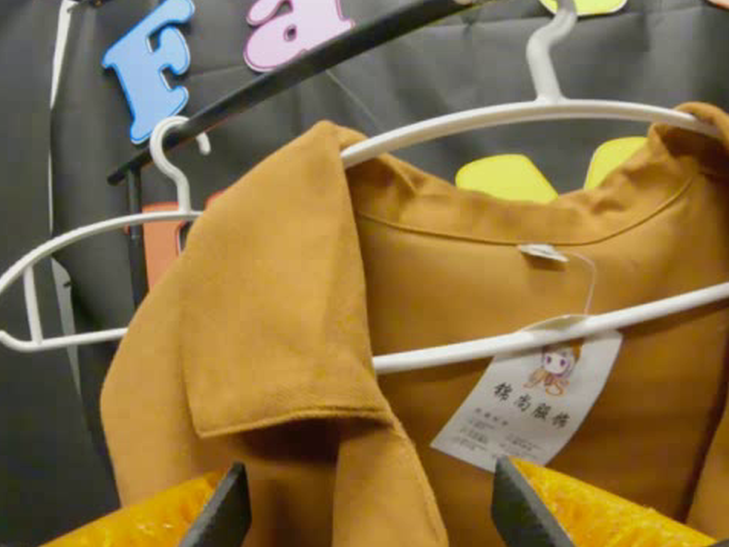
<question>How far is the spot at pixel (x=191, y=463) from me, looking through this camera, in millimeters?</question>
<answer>roughly 131mm</answer>
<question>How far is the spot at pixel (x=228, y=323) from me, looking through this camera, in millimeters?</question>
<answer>roughly 135mm</answer>
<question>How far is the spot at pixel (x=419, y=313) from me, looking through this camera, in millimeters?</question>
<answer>roughly 186mm</answer>
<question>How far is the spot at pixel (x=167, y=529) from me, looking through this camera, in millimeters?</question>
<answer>roughly 95mm</answer>
